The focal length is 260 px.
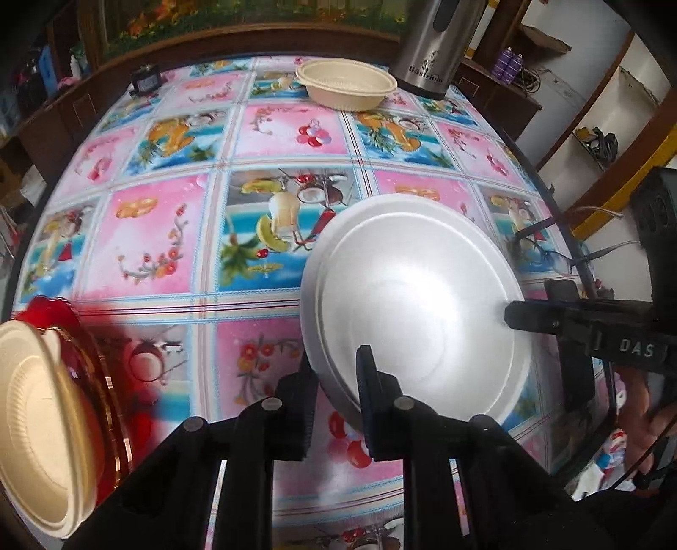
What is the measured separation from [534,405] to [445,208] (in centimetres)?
20.8

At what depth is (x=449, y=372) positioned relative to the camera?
0.520ft

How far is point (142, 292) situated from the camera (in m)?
0.165

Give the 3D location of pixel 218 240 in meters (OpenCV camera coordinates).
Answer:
(-0.097, -0.037, 0.194)

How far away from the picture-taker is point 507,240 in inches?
10.08

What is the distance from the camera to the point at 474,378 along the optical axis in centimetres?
14.8

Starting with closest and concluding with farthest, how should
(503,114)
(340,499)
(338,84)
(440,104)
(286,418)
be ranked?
(286,418), (340,499), (338,84), (440,104), (503,114)

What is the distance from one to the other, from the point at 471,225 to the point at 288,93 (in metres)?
0.333

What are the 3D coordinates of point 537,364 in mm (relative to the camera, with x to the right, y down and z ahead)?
(203, 81, 198)

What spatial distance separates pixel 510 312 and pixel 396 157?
217 millimetres

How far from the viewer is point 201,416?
0.140m

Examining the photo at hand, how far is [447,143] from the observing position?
31.8 centimetres

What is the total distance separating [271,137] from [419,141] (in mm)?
195

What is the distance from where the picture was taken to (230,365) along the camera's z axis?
159 mm

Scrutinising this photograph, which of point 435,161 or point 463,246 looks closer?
point 463,246

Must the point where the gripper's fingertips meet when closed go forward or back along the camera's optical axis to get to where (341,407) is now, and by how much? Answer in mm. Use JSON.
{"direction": "back", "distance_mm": 23}

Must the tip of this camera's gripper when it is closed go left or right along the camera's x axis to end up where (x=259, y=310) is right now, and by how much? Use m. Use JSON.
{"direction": "left", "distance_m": 0.056}

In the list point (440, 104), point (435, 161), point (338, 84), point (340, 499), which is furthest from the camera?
point (440, 104)

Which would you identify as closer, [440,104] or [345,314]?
[345,314]

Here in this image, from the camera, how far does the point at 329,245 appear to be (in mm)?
137

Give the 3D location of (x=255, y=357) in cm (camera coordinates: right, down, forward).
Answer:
(-5.6, 4.9, 16.4)

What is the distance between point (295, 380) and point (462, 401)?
11.4 centimetres

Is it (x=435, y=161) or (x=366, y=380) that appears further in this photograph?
(x=435, y=161)

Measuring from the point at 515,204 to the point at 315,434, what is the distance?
14.43 inches

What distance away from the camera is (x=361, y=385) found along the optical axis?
9.8 cm

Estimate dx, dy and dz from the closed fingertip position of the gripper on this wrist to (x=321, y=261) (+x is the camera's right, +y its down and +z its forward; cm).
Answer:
(-0.8, -4.7, 0.2)

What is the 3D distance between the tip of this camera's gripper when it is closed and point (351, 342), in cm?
2.7
